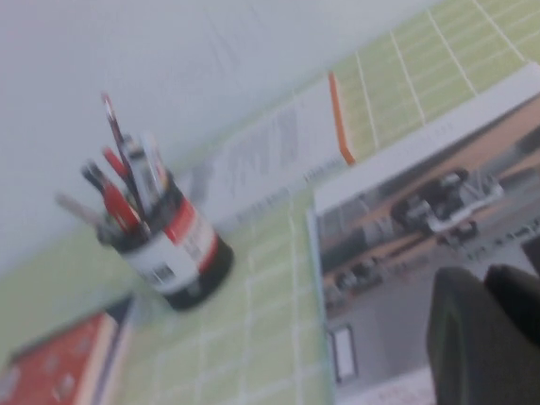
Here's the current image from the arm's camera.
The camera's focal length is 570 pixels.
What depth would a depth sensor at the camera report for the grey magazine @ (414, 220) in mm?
Approx. 420 mm.
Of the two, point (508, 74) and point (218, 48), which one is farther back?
Point (218, 48).
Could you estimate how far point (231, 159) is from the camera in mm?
Approx. 702 mm.
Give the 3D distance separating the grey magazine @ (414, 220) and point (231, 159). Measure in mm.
Approx. 328 mm.
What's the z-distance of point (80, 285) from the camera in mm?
Approx. 748 mm.
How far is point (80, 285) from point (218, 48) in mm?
Approx. 365 mm.
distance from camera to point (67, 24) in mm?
Approx. 748 mm.
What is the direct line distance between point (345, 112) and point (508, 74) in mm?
Approx. 182 mm.
